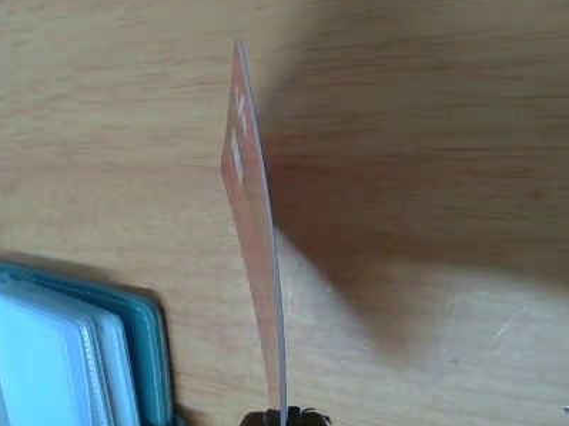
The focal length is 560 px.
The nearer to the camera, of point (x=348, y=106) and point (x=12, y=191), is point (x=348, y=106).
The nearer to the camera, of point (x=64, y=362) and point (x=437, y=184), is point (x=437, y=184).
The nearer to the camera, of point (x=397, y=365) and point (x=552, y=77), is point (x=552, y=77).
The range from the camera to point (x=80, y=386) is 0.17 m.
